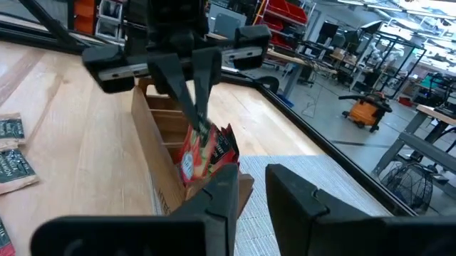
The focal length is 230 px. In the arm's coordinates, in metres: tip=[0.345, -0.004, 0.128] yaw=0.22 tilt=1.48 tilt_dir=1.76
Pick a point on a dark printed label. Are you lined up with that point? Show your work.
Dark printed label: at (16, 169)
Going straight down, the gripper lands: below the image
Error right in the image: about -0.187 m
Error up in the image: about 0.090 m
Image right, in the arm's axes = (cos(yaw), sin(yaw)) = (cos(0.22), sin(0.22)) = (0.976, 0.218)
Image up, in the arm's axes = (-sin(yaw), cos(yaw)) = (-0.218, 0.976)
Move = error right * image right + error up * image up = -0.187 * (0.976, 0.218) + 0.090 * (-0.218, 0.976) = (-0.202, 0.047) m
Goal = tip + move = (0.345, -0.004) + (-0.202, 0.047) = (0.143, 0.043) m
Length of the move = sqrt((-0.202)^2 + 0.047^2) = 0.207 m
Lined up (within 0.02 m)? 0.207 >= 0.02, so no
